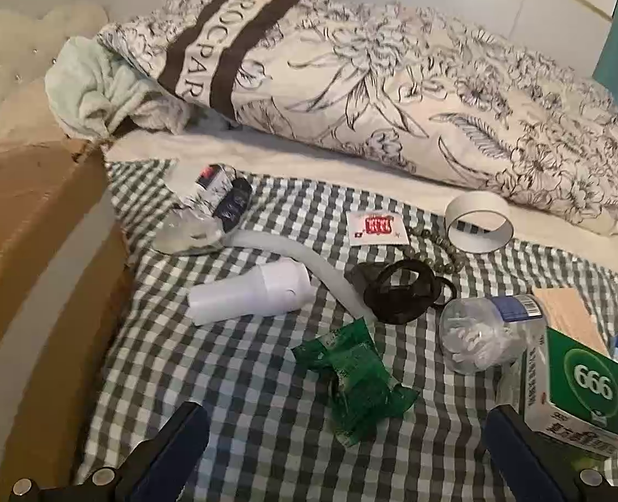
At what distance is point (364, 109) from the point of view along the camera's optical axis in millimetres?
399

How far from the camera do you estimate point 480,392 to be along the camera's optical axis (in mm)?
229

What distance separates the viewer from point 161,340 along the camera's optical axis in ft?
0.790

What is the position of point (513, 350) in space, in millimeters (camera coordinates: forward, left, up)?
(221, -161, -74)

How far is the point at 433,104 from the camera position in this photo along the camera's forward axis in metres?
0.394

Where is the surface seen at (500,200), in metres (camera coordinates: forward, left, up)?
(0.321, -0.204, 0.063)

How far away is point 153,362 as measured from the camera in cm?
22.5

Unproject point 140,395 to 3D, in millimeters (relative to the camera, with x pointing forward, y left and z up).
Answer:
(206, 126, -97)

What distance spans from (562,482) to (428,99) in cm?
44.3

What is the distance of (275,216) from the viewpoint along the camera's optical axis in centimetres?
36.4

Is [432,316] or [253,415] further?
[432,316]

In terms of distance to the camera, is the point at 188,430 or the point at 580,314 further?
the point at 580,314

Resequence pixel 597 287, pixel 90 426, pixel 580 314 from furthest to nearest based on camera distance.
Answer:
1. pixel 597 287
2. pixel 580 314
3. pixel 90 426

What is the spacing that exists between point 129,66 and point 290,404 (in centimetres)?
60.8

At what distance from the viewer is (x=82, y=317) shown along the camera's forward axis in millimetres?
187

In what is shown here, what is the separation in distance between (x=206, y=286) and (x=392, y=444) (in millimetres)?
181

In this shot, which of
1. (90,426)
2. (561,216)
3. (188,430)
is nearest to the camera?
(188,430)

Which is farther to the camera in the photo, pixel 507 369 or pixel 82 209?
pixel 507 369

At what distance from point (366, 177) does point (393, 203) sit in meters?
0.080

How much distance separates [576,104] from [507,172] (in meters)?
0.353

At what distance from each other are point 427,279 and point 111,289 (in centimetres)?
26.2

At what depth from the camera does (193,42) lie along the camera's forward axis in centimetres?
39.7

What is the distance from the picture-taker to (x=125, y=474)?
5.9 centimetres
